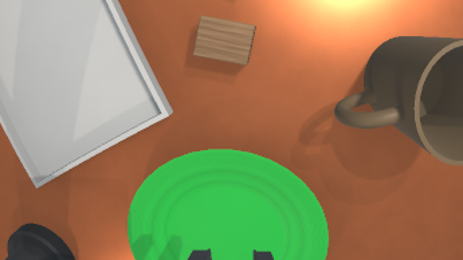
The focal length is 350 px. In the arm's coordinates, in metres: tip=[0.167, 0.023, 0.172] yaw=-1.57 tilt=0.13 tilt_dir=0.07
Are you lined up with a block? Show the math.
Block: at (224, 40)
Going straight down, the gripper lands at: (249, 133)
Gap right in the picture ≈ -0.016 m
Gap up in the picture ≈ 0.076 m
Picture right, in the arm's axes = (cos(yaw), sin(yaw)) = (cos(-1.57), sin(-1.57)) = (0.001, -1.000)
Picture up, in the arm's axes = (-sin(yaw), cos(yaw)) = (1.000, 0.001)
Move = gap right × picture right + gap up × picture up = -0.016 × (0.001, -1.000) + 0.076 × (1.000, 0.001) = (0.076, 0.016) m
Target = tip + move = (0.167, 0.023) + (0.076, 0.016) = (0.243, 0.039) m
Distance to move = √(0.076² + 0.016²) = 0.078 m
Lined up (within 0.02 m)? 0.078 ≥ 0.02, so no
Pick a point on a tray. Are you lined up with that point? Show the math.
Tray: at (58, 48)
Going straight down, the gripper lands at: (249, 133)
Gap right in the picture ≈ -0.168 m
Gap up in the picture ≈ 0.078 m
Picture right, in the arm's axes = (cos(yaw), sin(yaw)) = (cos(-1.57), sin(-1.57)) = (0.001, -1.000)
Picture up, in the arm's axes = (-sin(yaw), cos(yaw)) = (1.000, 0.001)
Move = gap right × picture right + gap up × picture up = -0.168 × (0.001, -1.000) + 0.078 × (1.000, 0.001) = (0.078, 0.168) m
Target = tip + move = (0.167, 0.023) + (0.078, 0.168) = (0.245, 0.191) m
Distance to move = √(0.078² + 0.168²) = 0.185 m
Lined up (within 0.02 m)? 0.185 ≥ 0.02, so no
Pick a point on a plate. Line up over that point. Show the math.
Plate: at (227, 223)
Going straight down, the gripper lands at: (249, 133)
Gap right in the picture ≈ -0.020 m
Gap up in the picture ≈ -0.083 m
Picture right, in the arm's axes = (cos(yaw), sin(yaw)) = (cos(-1.57), sin(-1.57)) = (0.001, -1.000)
Picture up, in the arm's axes = (-sin(yaw), cos(yaw)) = (1.000, 0.001)
Move = gap right × picture right + gap up × picture up = -0.020 × (0.001, -1.000) + (-0.083) × (1.000, 0.001) = (-0.083, 0.020) m
Target = tip + move = (0.167, 0.023) + (-0.083, 0.020) = (0.084, 0.043) m
Distance to move = √((-0.083)² + 0.020²) = 0.085 m
Already lined up (within 0.02 m)? 0.085 ≥ 0.02, so no
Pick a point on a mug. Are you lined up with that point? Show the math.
Mug: at (450, 95)
Going straight down, the gripper lands at: (249, 133)
Gap right in the picture ≈ 0.165 m
Gap up in the picture ≈ 0.040 m
Picture right, in the arm's axes = (cos(yaw), sin(yaw)) = (cos(-1.57), sin(-1.57)) = (0.001, -1.000)
Picture up, in the arm's axes = (-sin(yaw), cos(yaw)) = (1.000, 0.001)
Move = gap right × picture right + gap up × picture up = 0.165 × (0.001, -1.000) + 0.040 × (1.000, 0.001) = (0.040, -0.165) m
Target = tip + move = (0.167, 0.023) + (0.040, -0.165) = (0.207, -0.142) m
Distance to move = √(0.040² + (-0.165)²) = 0.170 m
Lined up (within 0.02 m)? 0.170 ≥ 0.02, so no
